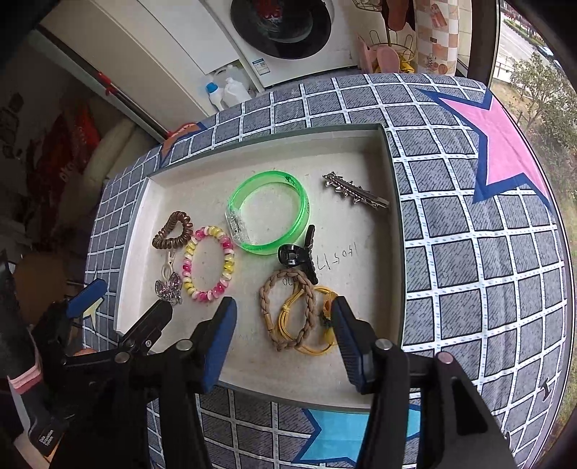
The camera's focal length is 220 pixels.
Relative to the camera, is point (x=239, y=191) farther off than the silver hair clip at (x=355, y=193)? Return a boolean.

true

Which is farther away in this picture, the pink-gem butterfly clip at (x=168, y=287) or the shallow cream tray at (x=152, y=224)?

the shallow cream tray

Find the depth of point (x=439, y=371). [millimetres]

54 mm

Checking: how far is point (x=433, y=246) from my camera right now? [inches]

5.6 in

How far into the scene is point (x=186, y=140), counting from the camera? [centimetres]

29.0 cm

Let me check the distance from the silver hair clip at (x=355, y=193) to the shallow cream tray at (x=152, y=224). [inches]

10.0 in

